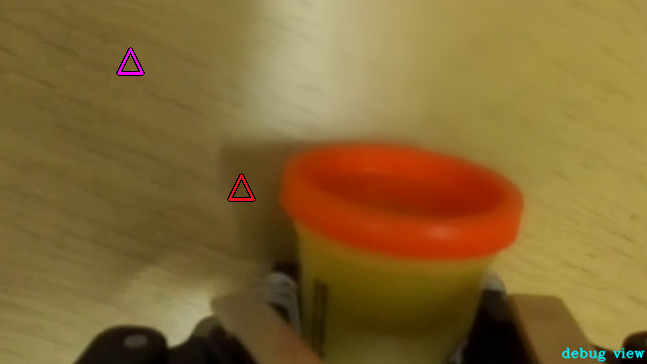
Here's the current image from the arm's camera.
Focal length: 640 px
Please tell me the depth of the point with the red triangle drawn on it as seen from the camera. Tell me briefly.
Maybe 6.5 inches.

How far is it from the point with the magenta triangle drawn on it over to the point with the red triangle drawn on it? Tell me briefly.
Around 1.6 inches.

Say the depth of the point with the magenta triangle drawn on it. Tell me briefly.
The point with the magenta triangle drawn on it sits about 5.9 inches away.

